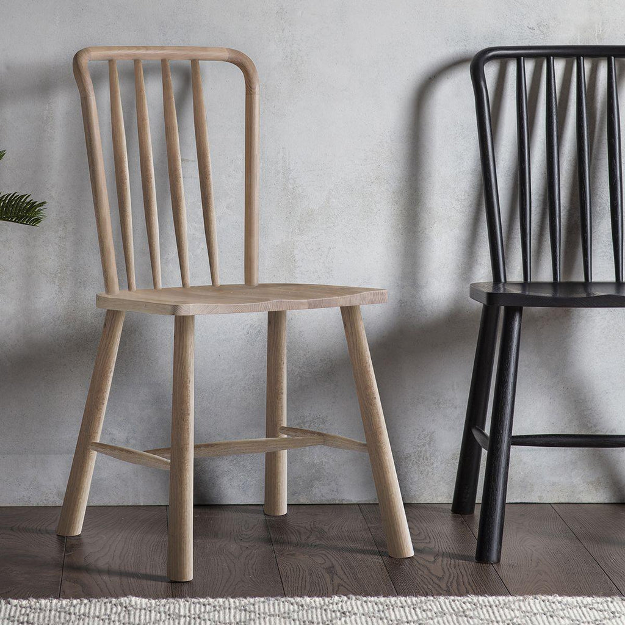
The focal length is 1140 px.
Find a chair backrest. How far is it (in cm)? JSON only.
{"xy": [171, 158], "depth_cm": 200.9}
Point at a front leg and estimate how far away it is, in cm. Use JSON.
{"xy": [376, 436], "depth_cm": 188.0}
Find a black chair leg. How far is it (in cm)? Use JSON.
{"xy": [500, 442], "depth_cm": 188.1}
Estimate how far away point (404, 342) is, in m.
2.16
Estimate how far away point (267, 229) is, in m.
2.11
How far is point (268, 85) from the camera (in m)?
2.09
